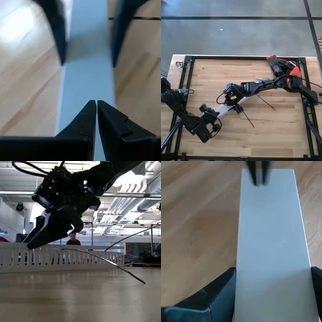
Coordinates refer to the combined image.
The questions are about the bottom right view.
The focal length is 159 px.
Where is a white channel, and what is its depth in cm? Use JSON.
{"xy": [272, 234], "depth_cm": 11.2}
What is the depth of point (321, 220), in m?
0.19
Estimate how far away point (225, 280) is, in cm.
8.1
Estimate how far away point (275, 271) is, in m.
0.10
